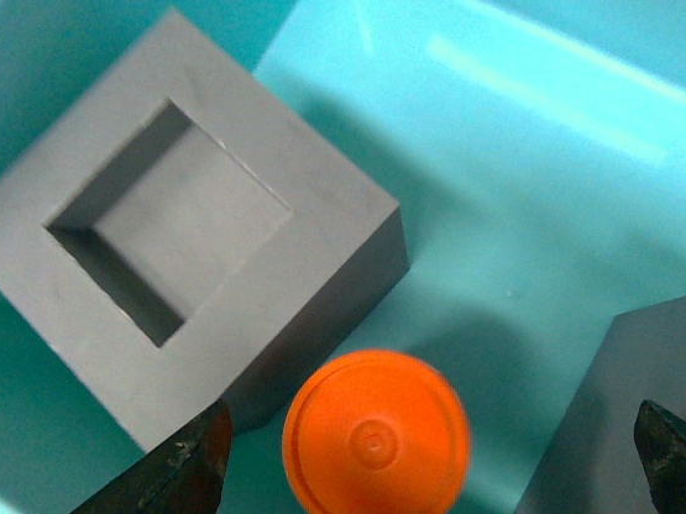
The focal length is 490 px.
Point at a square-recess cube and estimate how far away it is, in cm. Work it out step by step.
Location: (186, 241)
Endpoints: (68, 363), (307, 125)
Apparent span = sqrt((307 - 68)^2 + (363 - 125)^2) = 337 px
Physical span: about 8.8 cm
Depth = focal length * physical span / apparent span = 490 * 8.8 / 337 = 12.8 cm
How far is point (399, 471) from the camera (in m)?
0.115
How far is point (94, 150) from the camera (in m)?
0.135
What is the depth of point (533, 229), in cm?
19.8
